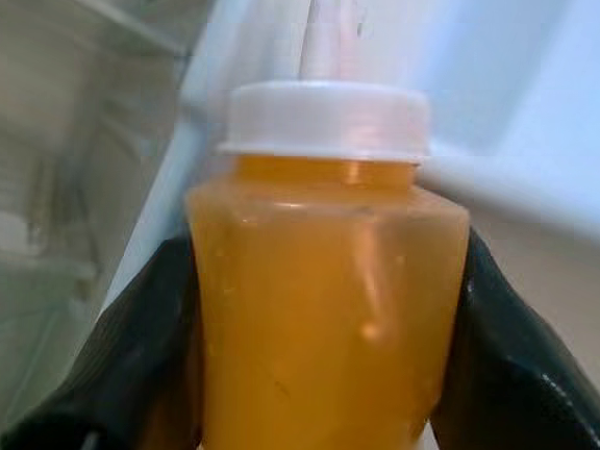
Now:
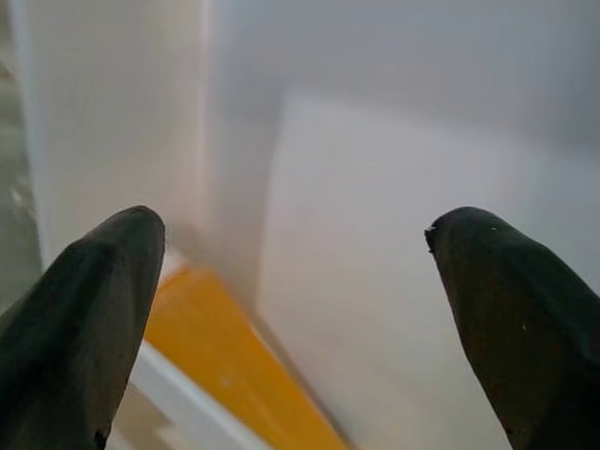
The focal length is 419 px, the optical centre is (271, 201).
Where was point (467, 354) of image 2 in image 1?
on the gripper
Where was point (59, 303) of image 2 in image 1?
on the gripper
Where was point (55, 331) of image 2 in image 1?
on the gripper
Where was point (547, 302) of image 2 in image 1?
on the gripper
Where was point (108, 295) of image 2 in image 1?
on the gripper
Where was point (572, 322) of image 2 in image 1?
on the gripper
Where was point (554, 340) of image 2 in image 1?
on the gripper
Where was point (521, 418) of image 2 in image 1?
on the gripper
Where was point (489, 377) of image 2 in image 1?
on the gripper
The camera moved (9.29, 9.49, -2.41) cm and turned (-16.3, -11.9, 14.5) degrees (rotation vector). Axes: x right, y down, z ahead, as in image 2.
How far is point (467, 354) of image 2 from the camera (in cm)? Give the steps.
Same point in image 1: it moves with the camera, so can't triangulate
Estimated depth ≈ 8.8 cm
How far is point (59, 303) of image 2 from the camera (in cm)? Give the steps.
Same point in image 1: it moves with the camera, so can't triangulate
Estimated depth ≈ 6.1 cm
